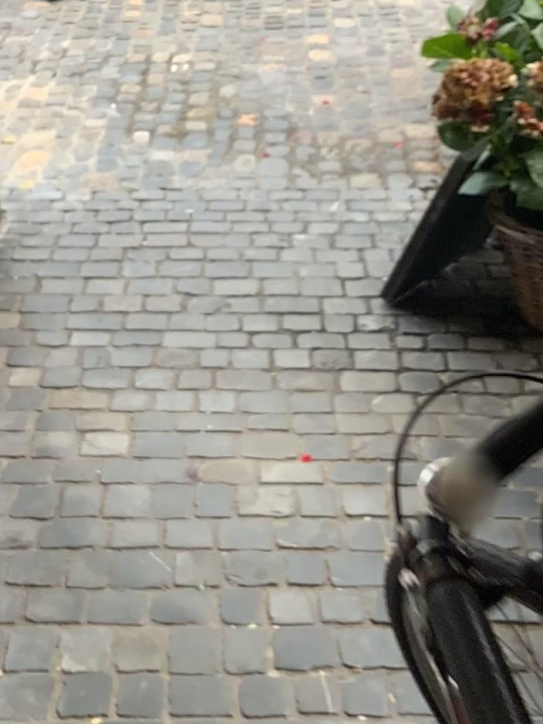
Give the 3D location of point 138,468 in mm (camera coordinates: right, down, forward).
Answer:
(-261, 208, 2450)

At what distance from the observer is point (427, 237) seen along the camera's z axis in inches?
117

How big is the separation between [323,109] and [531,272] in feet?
5.14

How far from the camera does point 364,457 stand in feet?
8.20

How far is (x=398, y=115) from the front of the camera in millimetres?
4154

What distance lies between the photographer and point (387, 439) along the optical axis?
2509mm

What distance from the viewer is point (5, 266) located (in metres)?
3.21

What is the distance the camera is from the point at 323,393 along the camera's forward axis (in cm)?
268

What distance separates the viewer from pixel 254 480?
2419 millimetres

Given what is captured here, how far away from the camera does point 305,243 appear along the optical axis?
3318 millimetres

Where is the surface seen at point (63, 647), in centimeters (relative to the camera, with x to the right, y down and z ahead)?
(-34, 46, 203)

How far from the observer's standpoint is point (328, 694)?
1964 mm

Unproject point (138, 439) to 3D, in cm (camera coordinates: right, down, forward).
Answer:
(-27, 16, 253)
